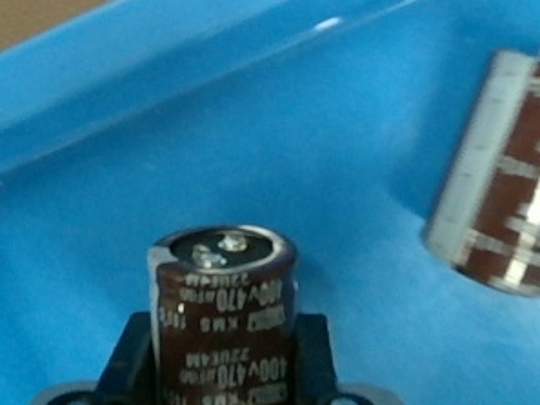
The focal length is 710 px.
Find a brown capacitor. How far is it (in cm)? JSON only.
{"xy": [224, 296], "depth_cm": 12.9}
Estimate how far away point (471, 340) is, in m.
0.173
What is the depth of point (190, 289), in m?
0.129
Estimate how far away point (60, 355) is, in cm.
18.2
